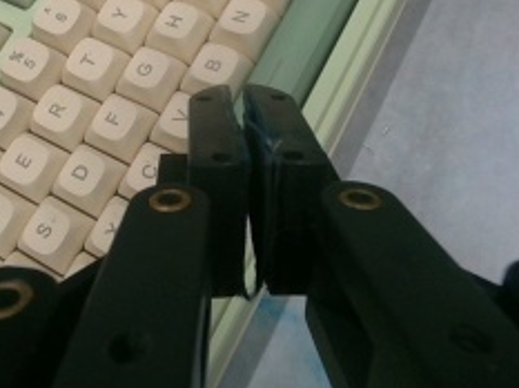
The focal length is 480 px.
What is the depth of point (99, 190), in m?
0.14
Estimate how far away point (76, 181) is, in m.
0.14
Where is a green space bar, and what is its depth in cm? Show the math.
Position in the image: (292, 61)
Endpoints: (292, 3), (339, 29)
Size in the image = √((339 − 292)² + (29 − 3)²) = 54 px
Actual size ≈ 1.7 cm
Depth = focal length × actual size / size in the image = 480 × 1.7 / 54 = 15.1 cm
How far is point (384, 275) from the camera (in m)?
0.06
